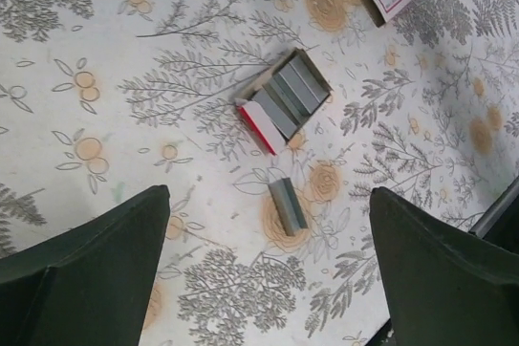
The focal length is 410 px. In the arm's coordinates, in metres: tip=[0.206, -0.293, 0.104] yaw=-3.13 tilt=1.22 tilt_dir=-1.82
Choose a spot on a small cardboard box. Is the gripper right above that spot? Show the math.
Small cardboard box: pixel (292, 76)
Where the gripper would land: (173, 214)
Offset right in the image ≈ 0.075 m
Offset up in the image ≈ 0.096 m
Image right, in the arm's axes = (cos(yaw), sin(yaw)) = (cos(-3.13), sin(-3.13)) = (-1.000, -0.012)
Image up, in the arm's axes = (-sin(yaw), cos(yaw)) = (0.012, -1.000)
Move = offset right × image right + offset up × image up = 0.075 × (-1.000, -0.012) + 0.096 × (0.012, -1.000) = (-0.074, -0.097) m
Target = tip + move = (0.206, -0.293) + (-0.074, -0.097) = (0.132, -0.390) m
Distance to move = √((-0.074)² + (-0.097)²) = 0.122 m
Lined up (within 0.02 m)? 0.122 ≥ 0.02, so no
